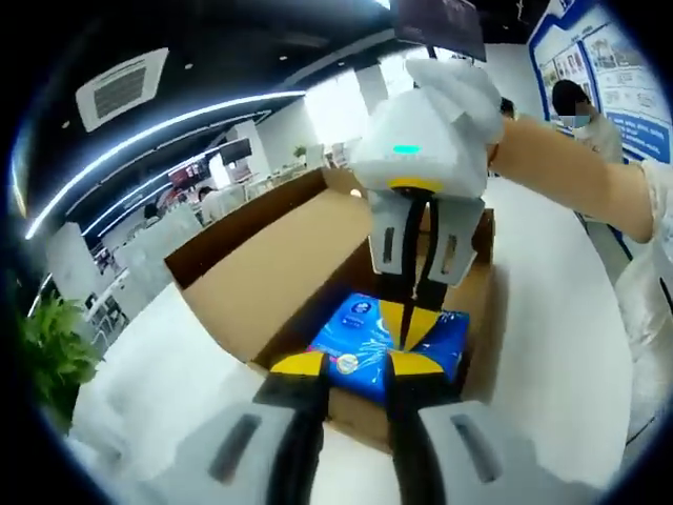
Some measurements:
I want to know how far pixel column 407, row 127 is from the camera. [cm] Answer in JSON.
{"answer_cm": 8.3}
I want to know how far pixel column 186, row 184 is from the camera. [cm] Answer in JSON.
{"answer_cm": 240.6}
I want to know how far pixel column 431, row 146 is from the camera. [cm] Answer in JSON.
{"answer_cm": 7.9}
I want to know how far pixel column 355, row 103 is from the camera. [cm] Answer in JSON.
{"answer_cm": 392.7}
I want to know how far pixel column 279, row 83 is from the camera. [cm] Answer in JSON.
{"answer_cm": 336.4}
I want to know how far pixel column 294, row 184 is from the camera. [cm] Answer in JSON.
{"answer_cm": 34.6}
